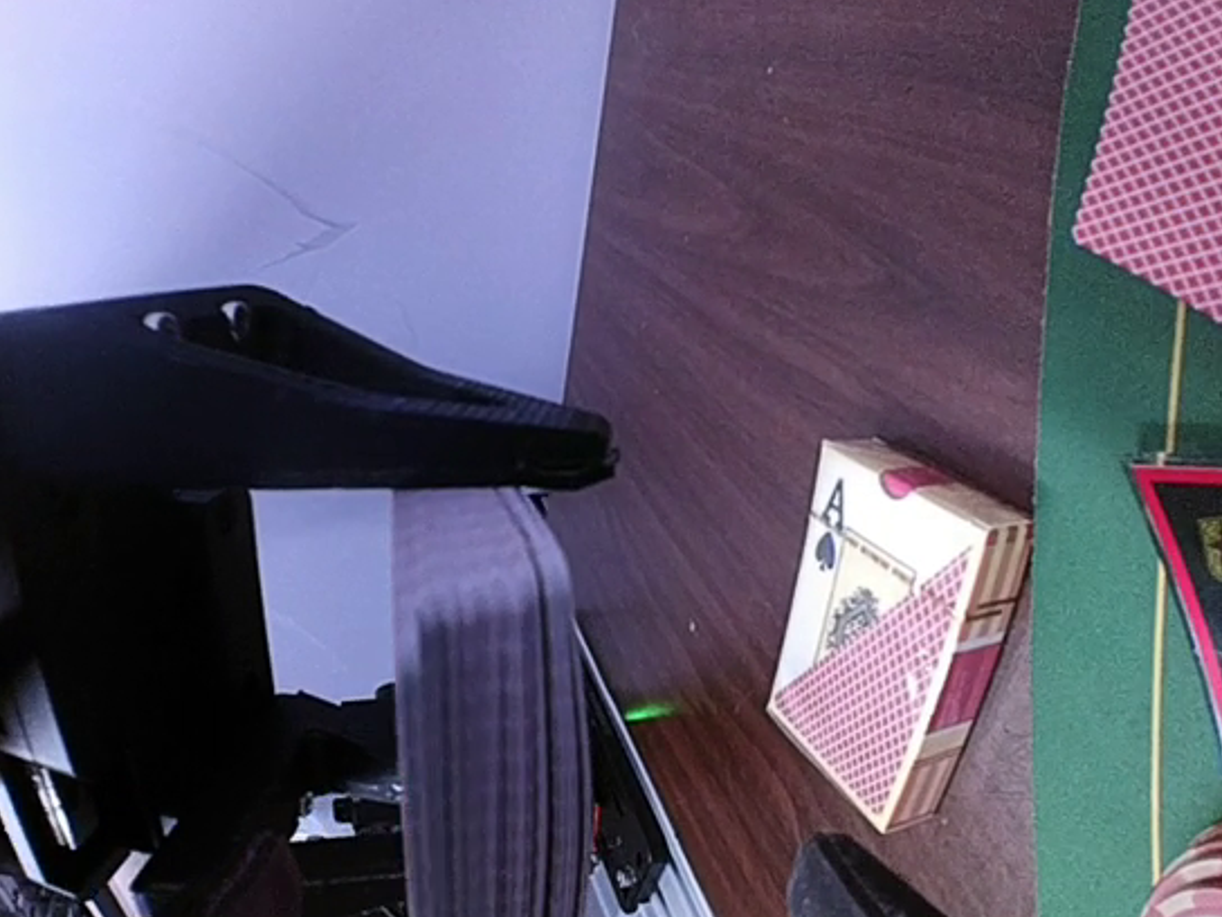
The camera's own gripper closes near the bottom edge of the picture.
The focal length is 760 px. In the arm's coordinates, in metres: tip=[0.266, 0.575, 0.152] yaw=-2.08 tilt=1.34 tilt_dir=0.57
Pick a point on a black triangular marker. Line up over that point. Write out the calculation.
Black triangular marker: pixel (1191, 500)
Spot straight below the gripper: (1119, 732)
Gap right in the picture ~ 0.022 m
Gap up in the picture ~ 0.049 m
Picture right, in the arm's axes = (cos(yaw), sin(yaw)) = (cos(-2.08), sin(-2.08)) = (-0.487, -0.873)
Picture up, in the arm's axes = (-sin(yaw), cos(yaw)) = (0.873, -0.487)
Move = gap right * picture right + gap up * picture up = 0.022 * (-0.487, -0.873) + 0.049 * (0.873, -0.487) = (0.032, -0.043) m
Goal = tip + move = (0.266, 0.575) + (0.032, -0.043) = (0.298, 0.532) m
Distance to move = sqrt(0.032**2 + (-0.043)**2) = 0.054 m
Lined up before moving (within 0.02 m)? 0.054 >= 0.02, so no
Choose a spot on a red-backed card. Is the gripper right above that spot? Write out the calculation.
Red-backed card: pixel (1162, 189)
Spot straight below the gripper: (1119, 732)
Gap right in the picture ~ 0.022 m
Gap up in the picture ~ 0.110 m
Picture right, in the arm's axes = (cos(yaw), sin(yaw)) = (cos(-2.08), sin(-2.08)) = (-0.487, -0.873)
Picture up, in the arm's axes = (-sin(yaw), cos(yaw)) = (0.873, -0.487)
Move = gap right * picture right + gap up * picture up = 0.022 * (-0.487, -0.873) + 0.110 * (0.873, -0.487) = (0.085, -0.073) m
Goal = tip + move = (0.266, 0.575) + (0.085, -0.073) = (0.351, 0.502) m
Distance to move = sqrt(0.085**2 + (-0.073)**2) = 0.112 m
Lined up (within 0.02 m)? 0.112 >= 0.02, so no
